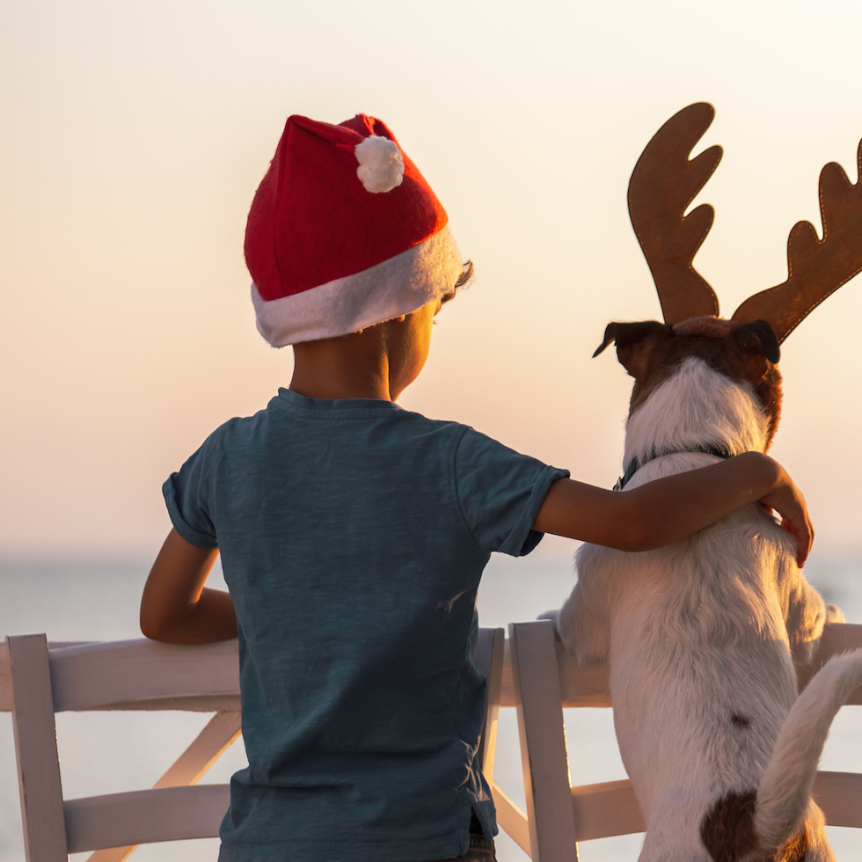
Say the depth of the cardboard antler located at (668,205). Answer: 151 cm
How wide is the cardboard antler located at (668,205) where the fingers would close on it? Answer: 9 cm
Okay, and how long is the cardboard antler located at (668,205)? Answer: 22 cm
Camera distance of the reindeer antler headband? Answer: 146 cm
